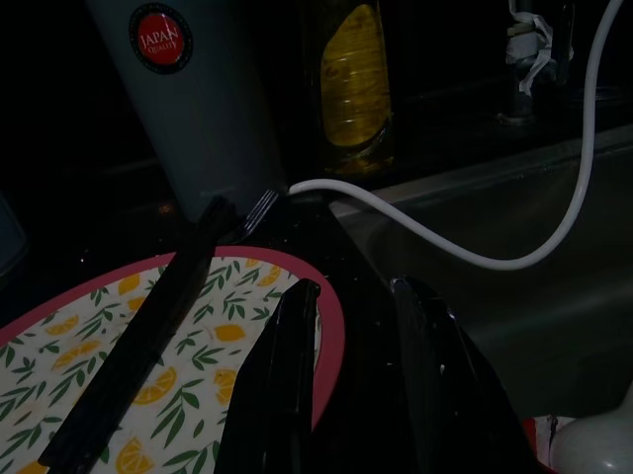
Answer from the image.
### Camera distance of the spot at pixel (334, 118), in mm?
About 420 millimetres

### Camera distance of the spot at pixel (357, 277), in mm?
About 250 millimetres

### Camera distance of the spot at pixel (139, 403), in mm?
About 183 millimetres

### Camera distance of the spot at pixel (337, 360), in mm?
About 162 millimetres

### Camera distance of the spot at pixel (461, 231), in mm?
About 421 millimetres

